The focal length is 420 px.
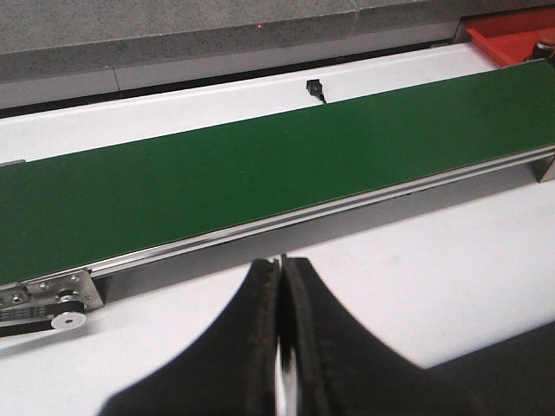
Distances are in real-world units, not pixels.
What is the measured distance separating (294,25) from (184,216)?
0.369 meters

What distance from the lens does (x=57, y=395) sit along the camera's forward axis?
364 mm

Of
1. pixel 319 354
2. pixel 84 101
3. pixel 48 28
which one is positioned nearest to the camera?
pixel 319 354

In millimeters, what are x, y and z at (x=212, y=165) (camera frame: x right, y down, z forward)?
(-70, -26, 457)

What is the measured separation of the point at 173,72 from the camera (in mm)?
640

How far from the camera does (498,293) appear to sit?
1.441 ft

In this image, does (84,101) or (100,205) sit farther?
(84,101)

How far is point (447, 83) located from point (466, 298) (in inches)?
11.16

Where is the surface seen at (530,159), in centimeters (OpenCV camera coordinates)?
(29.0, -3.4, 49.4)

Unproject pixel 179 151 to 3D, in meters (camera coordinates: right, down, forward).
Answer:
(-0.109, -0.042, 0.469)

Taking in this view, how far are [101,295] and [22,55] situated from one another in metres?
0.337

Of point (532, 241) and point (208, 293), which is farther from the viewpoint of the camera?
point (532, 241)

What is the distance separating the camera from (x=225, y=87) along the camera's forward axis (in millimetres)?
668

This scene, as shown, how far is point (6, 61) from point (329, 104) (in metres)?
0.416

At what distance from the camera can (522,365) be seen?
0.389m

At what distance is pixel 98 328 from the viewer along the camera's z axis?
1.327 ft

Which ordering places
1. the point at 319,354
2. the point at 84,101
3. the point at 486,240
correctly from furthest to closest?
the point at 84,101, the point at 486,240, the point at 319,354

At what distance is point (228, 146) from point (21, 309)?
0.248 metres

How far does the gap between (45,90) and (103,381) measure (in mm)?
421

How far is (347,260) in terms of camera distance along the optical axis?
46.3cm

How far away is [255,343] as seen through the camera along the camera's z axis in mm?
75

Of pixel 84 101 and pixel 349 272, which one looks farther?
pixel 84 101

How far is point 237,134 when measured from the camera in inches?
19.29
